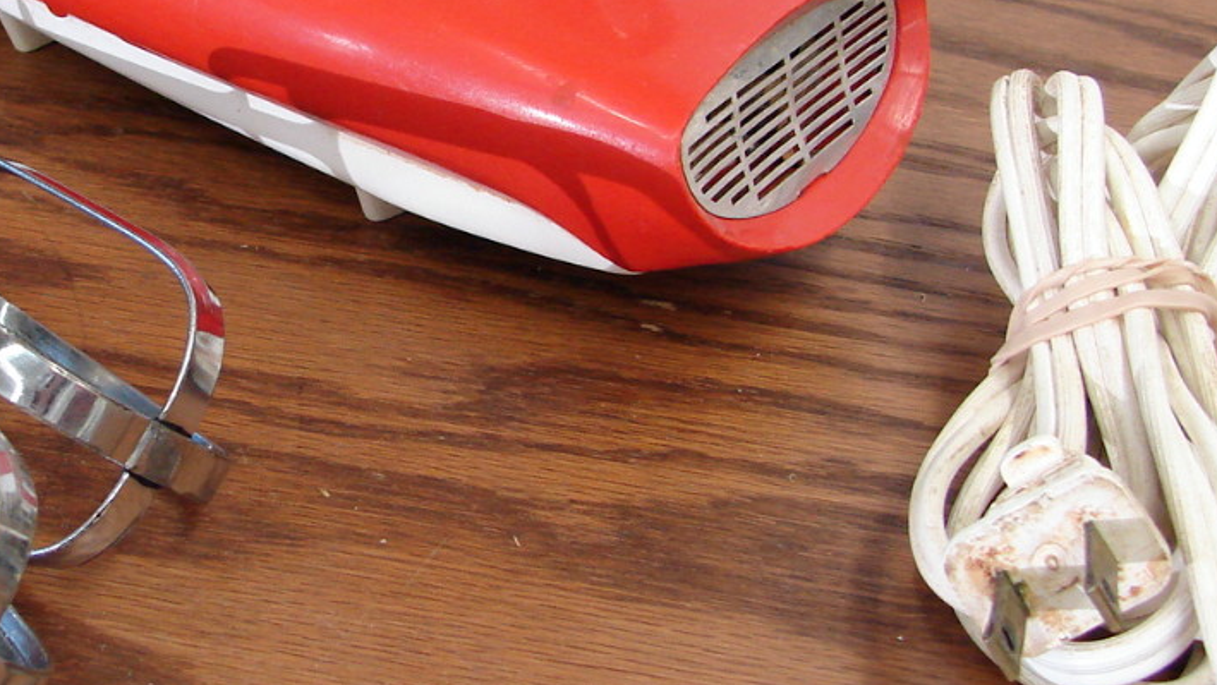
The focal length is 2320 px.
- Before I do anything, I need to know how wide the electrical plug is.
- Maybe 2.8 cm.
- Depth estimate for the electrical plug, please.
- The electrical plug sits about 32.3 cm away.
